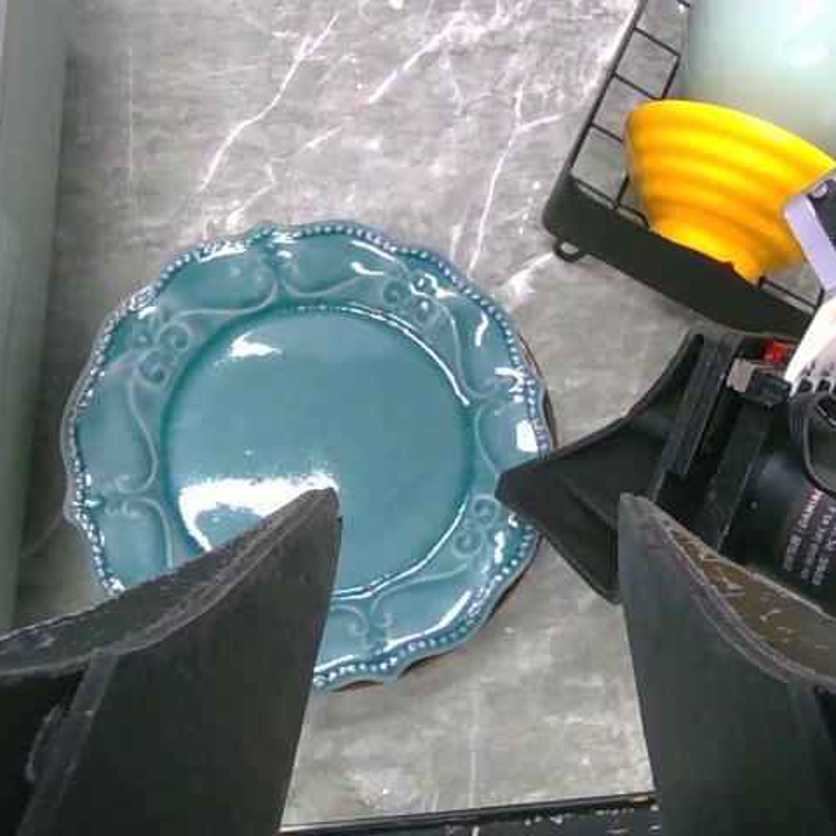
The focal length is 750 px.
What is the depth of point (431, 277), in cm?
35.2
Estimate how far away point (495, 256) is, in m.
0.409
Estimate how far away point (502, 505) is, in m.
0.342
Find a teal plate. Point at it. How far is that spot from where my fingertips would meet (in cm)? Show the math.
Where the fingertips would meet: at (475, 511), depth ≈ 14.9 cm
Teal plate: at (310, 364), depth ≈ 34.4 cm
Forward = object depth − fingertip depth = 34.4 − 14.9 = 19.5 cm
Right of the fingertips ≈ -8.3 cm
Down from the fingertips ≈ -4.4 cm
Straight-line distance = √(forward² + right² + down²) = √(19.5² + (-8.3)² + (-4.4)²) = 21.6 cm
